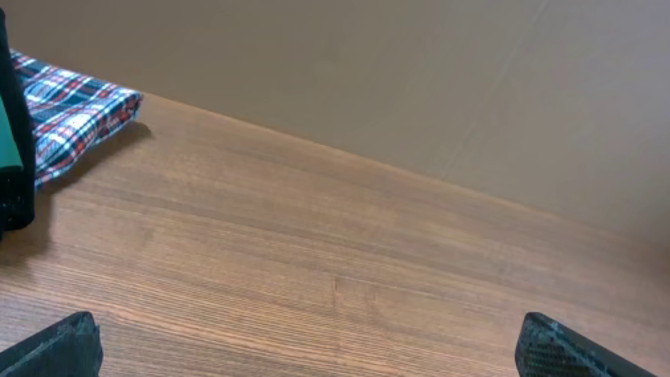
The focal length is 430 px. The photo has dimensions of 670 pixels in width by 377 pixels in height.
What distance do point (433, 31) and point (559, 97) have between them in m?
0.21

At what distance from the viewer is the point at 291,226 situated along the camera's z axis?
435 mm

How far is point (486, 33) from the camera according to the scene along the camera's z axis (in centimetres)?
56.4

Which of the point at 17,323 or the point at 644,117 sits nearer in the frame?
the point at 17,323

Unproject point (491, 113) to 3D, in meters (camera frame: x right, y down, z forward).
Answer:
(0.222, -0.107, 0.623)

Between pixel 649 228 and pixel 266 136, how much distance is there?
0.66 metres

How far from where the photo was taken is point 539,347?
0.294ft

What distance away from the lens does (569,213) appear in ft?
2.36

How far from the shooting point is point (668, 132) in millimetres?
651

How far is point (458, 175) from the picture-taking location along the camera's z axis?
26.54 inches

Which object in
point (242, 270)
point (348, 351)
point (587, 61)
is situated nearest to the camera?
point (348, 351)

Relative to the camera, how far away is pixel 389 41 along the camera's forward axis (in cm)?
56.4

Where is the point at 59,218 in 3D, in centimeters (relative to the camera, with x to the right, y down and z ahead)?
(-22.1, 2.4, 33.1)

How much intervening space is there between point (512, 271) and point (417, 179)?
0.19 metres

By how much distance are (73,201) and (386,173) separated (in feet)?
1.34

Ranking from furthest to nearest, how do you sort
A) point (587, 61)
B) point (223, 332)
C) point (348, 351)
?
point (587, 61) > point (348, 351) > point (223, 332)

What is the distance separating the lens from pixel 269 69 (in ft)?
1.89

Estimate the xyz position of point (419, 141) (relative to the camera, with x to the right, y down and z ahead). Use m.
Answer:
(0.124, -0.070, 0.641)

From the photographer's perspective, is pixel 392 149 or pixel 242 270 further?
pixel 392 149

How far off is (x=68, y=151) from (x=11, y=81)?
0.07 m

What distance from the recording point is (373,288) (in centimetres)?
40.0

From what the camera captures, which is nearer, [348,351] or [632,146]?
[348,351]

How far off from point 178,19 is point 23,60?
0.18 metres
